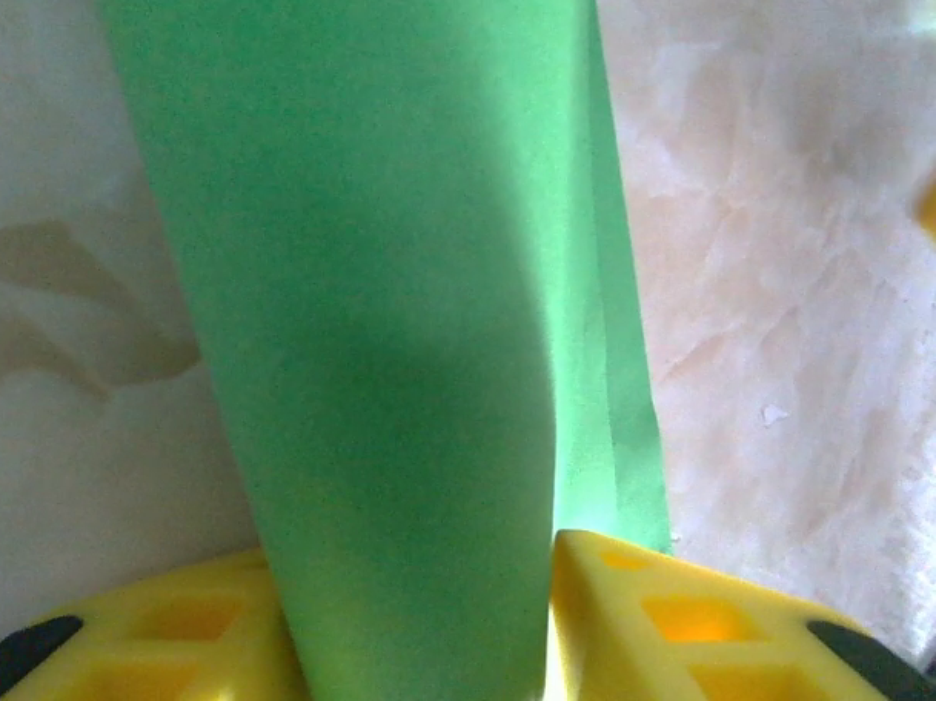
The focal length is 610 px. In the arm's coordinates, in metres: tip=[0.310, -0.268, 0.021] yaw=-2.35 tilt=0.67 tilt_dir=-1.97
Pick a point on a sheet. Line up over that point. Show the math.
Sheet: at (383, 271)
Where the gripper would land: (439, 557)
Offset right in the picture ≈ -0.015 m
Offset up in the picture ≈ 0.046 m
Picture right, in the arm's axes = (cos(yaw), sin(yaw)) = (cos(-2.35), sin(-2.35)) = (-0.703, -0.711)
Picture up, in the arm's axes = (-sin(yaw), cos(yaw)) = (0.711, -0.703)
Move = offset right · picture right + offset up · picture up = -0.015 · (-0.703, -0.711) + 0.046 · (0.711, -0.703) = (0.043, -0.022) m
Target = tip + move = (0.310, -0.268) + (0.043, -0.022) = (0.353, -0.290) m
Distance to move = √(0.043² + (-0.022)²) = 0.048 m
Lined up before the move (within 0.02 m)? 0.048 ≥ 0.02, so no
